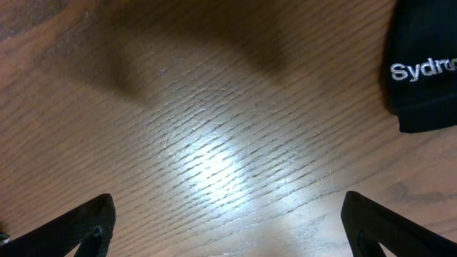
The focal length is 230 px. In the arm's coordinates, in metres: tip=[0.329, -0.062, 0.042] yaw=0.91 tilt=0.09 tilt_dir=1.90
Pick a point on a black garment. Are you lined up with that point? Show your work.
Black garment: at (421, 53)
Spot straight below the gripper: (222, 154)
Offset right in the image ≈ 0.101 m
Offset up in the image ≈ 0.061 m
Image right, in the arm's axes = (cos(yaw), sin(yaw)) = (cos(0.91), sin(0.91)) = (0.614, 0.790)
Image up, in the arm's axes = (-sin(yaw), cos(yaw)) = (-0.790, 0.614)
Move = offset right · image right + offset up · image up = 0.101 · (0.614, 0.790) + 0.061 · (-0.790, 0.614) = (0.014, 0.117) m
New position = tip + move = (0.329, -0.062) + (0.014, 0.117) = (0.343, 0.055) m
Length of the move = √(0.014² + 0.117²) = 0.118 m
Lined up (within 0.02 m)? 0.118 ≥ 0.02, so no
